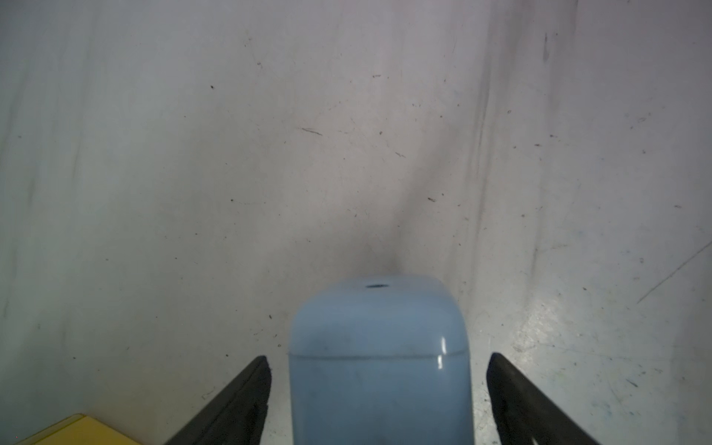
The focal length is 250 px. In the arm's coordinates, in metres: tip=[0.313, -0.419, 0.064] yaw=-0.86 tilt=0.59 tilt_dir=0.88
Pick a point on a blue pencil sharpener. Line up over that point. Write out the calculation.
Blue pencil sharpener: at (377, 320)
Going straight down, the gripper lands at: (369, 365)
Error right in the picture ≈ 0.007 m
Error up in the picture ≈ 0.023 m
Picture right, in the arm's axes = (cos(yaw), sin(yaw)) = (cos(-0.86), sin(-0.86)) = (0.652, -0.758)
Picture up, in the arm's axes = (-sin(yaw), cos(yaw)) = (0.758, 0.652)
Move = error right · picture right + error up · picture up = 0.007 · (0.652, -0.758) + 0.023 · (0.758, 0.652) = (0.022, 0.010) m
Target = tip + move = (0.313, -0.419) + (0.022, 0.010) = (0.335, -0.409) m
Distance to move = √(0.022² + 0.010²) = 0.024 m
Lined up already (within 0.02 m)? 0.024 ≥ 0.02, so no
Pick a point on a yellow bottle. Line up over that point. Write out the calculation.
Yellow bottle: at (73, 429)
Going straight down, the gripper lands at: (369, 365)
Error right in the picture ≈ -0.177 m
Error up in the picture ≈ -0.054 m
Picture right, in the arm's axes = (cos(yaw), sin(yaw)) = (cos(-0.86), sin(-0.86)) = (0.652, -0.758)
Picture up, in the arm's axes = (-sin(yaw), cos(yaw)) = (0.758, 0.652)
Move = error right · picture right + error up · picture up = -0.177 · (0.652, -0.758) + (-0.054) · (0.758, 0.652) = (-0.156, 0.099) m
Target = tip + move = (0.313, -0.419) + (-0.156, 0.099) = (0.157, -0.320) m
Distance to move = √((-0.156)² + 0.099²) = 0.185 m
Lined up already (within 0.02 m)? 0.185 ≥ 0.02, so no
